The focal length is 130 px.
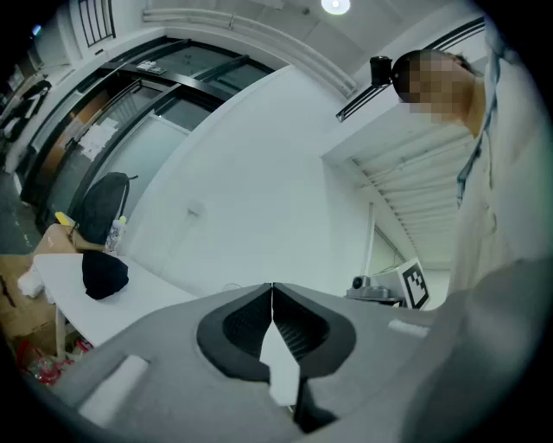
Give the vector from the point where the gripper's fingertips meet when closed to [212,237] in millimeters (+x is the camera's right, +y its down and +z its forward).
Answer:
(-412, 68, 707)

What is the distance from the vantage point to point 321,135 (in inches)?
58.40

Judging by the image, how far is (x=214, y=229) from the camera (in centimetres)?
83.0

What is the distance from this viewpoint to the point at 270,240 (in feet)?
3.233

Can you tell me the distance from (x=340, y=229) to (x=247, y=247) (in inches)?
41.67

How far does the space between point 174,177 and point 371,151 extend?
6.608 ft

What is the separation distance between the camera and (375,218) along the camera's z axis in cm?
197.1

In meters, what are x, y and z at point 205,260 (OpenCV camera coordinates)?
(-0.445, 0.264, 0.770)

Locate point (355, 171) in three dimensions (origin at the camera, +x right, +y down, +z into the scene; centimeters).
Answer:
(109.3, -63.7, 152.4)

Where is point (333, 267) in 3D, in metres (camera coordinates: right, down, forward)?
(0.624, 0.504, 1.239)

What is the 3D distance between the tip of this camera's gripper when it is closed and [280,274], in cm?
93.8

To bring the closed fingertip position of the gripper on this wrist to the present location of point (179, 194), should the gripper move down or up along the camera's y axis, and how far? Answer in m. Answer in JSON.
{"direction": "up", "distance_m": 0.222}

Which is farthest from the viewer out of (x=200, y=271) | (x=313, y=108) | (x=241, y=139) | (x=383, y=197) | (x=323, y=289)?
(x=383, y=197)

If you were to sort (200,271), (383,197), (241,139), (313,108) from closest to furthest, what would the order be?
1. (200,271)
2. (241,139)
3. (313,108)
4. (383,197)

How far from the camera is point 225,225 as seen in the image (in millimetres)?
863

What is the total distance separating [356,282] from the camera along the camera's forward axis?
0.163 m

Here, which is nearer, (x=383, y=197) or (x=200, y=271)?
(x=200, y=271)

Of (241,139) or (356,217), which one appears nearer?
(241,139)

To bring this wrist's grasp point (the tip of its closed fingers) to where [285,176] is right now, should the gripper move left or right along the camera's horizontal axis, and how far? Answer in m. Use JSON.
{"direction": "right", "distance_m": 0.097}

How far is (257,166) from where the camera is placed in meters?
1.037

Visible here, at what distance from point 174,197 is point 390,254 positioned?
3.879 meters

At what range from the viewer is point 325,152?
132.8cm

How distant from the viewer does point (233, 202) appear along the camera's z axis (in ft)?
2.996

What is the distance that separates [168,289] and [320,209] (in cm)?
134.6

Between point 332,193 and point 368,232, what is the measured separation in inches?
36.22

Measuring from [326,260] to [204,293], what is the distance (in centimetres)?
108.0
